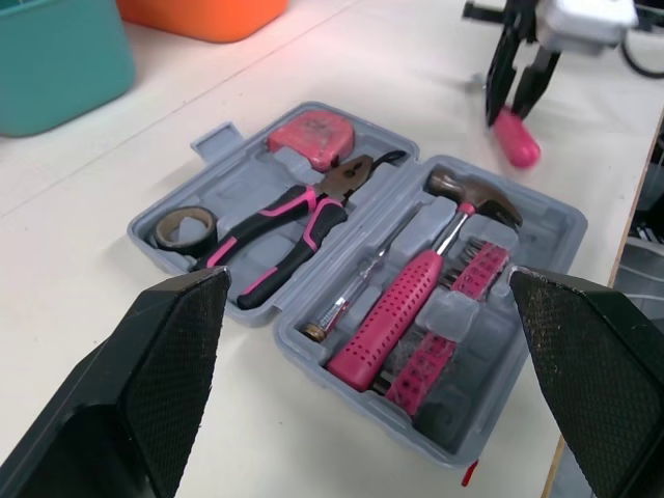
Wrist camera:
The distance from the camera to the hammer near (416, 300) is 9.6 in.
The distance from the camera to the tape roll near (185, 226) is 11.4 in.
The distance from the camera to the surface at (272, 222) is 11.3 in.
